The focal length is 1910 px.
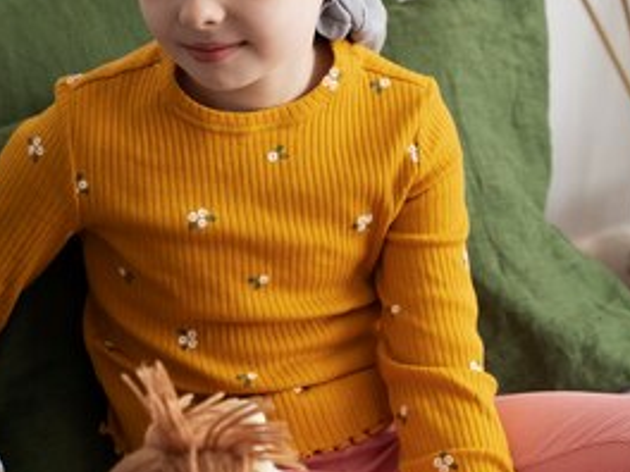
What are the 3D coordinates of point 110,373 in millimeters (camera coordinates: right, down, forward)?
(-173, 117, 1620)

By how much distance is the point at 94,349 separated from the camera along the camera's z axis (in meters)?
1.63

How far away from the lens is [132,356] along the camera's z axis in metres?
1.61

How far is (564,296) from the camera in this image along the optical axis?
1.82 m

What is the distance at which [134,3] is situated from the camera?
1824mm

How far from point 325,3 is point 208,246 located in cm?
24

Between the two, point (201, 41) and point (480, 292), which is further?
point (480, 292)

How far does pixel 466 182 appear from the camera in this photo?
5.89ft

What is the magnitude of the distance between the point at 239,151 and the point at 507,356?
0.36 meters

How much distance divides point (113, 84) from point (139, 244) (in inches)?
5.4

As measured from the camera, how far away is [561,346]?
1771 mm

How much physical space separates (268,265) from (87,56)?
32cm

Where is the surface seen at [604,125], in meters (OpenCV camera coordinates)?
(0.40, -0.15, 2.69)

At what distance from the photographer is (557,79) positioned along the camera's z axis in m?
2.61

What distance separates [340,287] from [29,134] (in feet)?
0.95

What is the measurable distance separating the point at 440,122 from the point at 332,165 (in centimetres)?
12

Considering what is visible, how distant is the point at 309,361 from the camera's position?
5.29 ft

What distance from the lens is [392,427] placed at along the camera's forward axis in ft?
5.37

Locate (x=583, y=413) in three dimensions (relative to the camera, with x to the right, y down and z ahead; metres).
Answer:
(0.23, 0.15, 1.66)
